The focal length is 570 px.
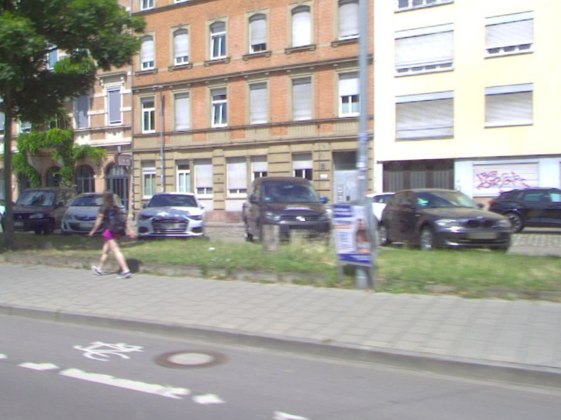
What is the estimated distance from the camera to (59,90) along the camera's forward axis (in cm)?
1458

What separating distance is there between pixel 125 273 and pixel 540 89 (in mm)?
19408

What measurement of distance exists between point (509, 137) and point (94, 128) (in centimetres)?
2245

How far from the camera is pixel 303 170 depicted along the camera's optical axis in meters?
27.9

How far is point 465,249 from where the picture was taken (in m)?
11.9

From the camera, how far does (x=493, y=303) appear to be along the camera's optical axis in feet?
25.6

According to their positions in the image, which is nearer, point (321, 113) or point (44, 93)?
point (44, 93)

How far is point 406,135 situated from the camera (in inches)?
1012

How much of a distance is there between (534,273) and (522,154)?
1575 cm

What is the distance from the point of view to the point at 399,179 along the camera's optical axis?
85.7ft

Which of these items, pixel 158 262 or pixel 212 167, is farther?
pixel 212 167

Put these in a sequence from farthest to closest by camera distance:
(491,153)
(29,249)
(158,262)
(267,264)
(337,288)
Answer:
(491,153), (29,249), (158,262), (267,264), (337,288)

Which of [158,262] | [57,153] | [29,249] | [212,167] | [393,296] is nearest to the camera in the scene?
[393,296]

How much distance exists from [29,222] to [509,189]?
60.8 feet

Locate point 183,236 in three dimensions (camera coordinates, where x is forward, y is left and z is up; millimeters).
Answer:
(15144, 2620, -675)

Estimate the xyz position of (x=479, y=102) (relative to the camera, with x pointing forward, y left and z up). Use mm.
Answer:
(24370, -8111, 4244)

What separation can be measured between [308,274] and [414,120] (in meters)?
17.8

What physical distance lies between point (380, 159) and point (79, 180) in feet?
62.8

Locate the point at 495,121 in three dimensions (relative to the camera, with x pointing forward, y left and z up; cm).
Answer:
(2422, -871, 347)

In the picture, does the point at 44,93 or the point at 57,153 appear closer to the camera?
the point at 44,93

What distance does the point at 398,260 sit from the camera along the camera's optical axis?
11.0 metres

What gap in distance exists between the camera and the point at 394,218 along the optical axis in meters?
14.0

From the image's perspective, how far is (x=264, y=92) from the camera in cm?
2874
